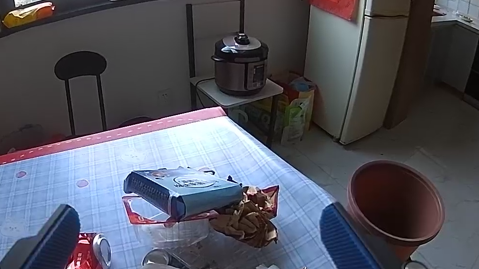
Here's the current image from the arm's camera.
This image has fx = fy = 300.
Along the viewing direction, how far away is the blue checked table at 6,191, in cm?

58.8 centimetres.

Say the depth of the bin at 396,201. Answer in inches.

26.3 inches.

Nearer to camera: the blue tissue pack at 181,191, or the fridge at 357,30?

The blue tissue pack.

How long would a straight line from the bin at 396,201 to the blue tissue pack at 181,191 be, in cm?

62.8 centimetres.

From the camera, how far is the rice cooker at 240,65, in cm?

141.6 centimetres.

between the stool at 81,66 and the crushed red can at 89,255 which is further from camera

The stool.

